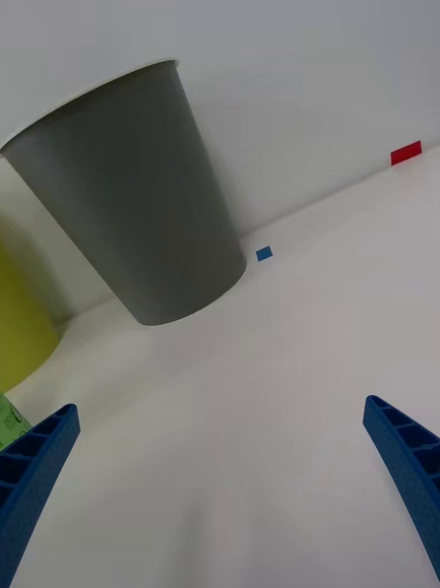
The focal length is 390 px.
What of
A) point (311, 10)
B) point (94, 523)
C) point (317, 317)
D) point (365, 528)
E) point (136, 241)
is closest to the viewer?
point (365, 528)

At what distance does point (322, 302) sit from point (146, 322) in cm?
21.6

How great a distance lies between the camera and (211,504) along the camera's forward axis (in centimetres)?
20.2

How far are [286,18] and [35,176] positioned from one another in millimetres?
358

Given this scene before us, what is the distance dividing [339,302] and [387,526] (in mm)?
183

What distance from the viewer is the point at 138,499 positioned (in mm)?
227

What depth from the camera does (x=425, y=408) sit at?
19.4 centimetres

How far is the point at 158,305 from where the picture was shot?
42.2 cm

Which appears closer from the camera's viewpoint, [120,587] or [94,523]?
[120,587]

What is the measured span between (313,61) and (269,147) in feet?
0.379

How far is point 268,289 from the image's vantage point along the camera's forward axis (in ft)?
1.283

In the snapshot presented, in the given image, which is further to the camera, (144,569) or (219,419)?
(219,419)

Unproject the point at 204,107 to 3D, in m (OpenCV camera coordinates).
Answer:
(-0.021, -0.244, 0.507)

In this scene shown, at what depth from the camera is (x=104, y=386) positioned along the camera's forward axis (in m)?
0.370

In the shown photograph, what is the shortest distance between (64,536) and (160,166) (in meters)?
0.300

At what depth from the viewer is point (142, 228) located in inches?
14.89

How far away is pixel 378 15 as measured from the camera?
1.562 feet

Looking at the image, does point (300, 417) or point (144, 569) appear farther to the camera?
point (300, 417)

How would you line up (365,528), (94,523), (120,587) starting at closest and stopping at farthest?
(365,528) → (120,587) → (94,523)

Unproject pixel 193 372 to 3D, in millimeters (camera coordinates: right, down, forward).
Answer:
(-22, 66, 320)

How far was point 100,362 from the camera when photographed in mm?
421

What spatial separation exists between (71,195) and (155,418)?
0.219m

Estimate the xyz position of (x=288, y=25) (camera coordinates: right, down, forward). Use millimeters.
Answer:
(85, -331, 474)
